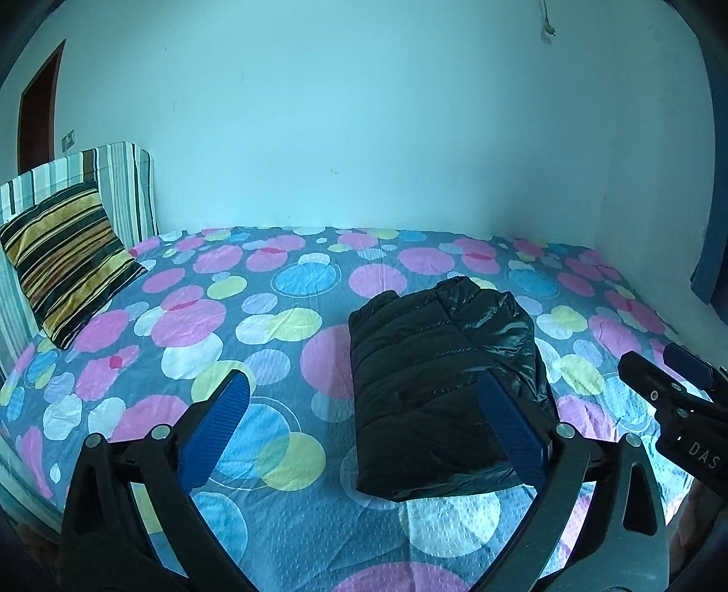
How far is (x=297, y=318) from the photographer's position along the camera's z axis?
0.518 metres

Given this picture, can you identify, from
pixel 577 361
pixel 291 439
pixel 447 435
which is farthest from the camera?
pixel 577 361

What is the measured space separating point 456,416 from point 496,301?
0.576 feet

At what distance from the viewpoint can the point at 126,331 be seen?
0.439 meters

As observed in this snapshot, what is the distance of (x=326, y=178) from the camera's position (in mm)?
871

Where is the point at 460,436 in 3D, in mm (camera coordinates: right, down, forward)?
(76, 113, 197)

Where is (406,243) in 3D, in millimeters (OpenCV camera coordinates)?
(121, -154, 834)

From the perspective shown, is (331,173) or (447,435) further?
(331,173)

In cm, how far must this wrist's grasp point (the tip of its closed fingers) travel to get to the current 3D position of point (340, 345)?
33.8

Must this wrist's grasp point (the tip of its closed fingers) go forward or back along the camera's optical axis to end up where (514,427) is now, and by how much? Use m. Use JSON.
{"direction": "back", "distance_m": 0.054}

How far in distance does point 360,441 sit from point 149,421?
11.80 inches

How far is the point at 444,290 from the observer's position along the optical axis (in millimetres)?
364

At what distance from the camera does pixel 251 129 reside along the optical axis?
78.0 centimetres

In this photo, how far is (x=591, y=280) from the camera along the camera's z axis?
2.256 ft

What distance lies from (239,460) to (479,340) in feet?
1.002

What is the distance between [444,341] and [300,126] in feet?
2.706

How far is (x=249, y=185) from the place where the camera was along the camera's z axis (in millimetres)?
881

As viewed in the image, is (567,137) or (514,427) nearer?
(514,427)

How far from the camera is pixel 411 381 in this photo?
0.258 metres

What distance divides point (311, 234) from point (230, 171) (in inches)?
15.48

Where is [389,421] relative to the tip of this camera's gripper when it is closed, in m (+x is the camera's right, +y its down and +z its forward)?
(0.021, 0.077, 0.100)

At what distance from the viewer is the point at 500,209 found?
2.938ft

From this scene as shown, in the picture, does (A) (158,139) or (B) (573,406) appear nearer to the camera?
(B) (573,406)

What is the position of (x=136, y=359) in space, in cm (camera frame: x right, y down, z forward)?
(-41.4, 11.7, 37.3)

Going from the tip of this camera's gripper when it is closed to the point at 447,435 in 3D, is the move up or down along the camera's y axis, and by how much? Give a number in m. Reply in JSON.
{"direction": "down", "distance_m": 0.079}

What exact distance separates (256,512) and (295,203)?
2.943ft

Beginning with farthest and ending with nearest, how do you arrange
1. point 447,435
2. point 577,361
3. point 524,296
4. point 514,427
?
1. point 524,296
2. point 577,361
3. point 447,435
4. point 514,427
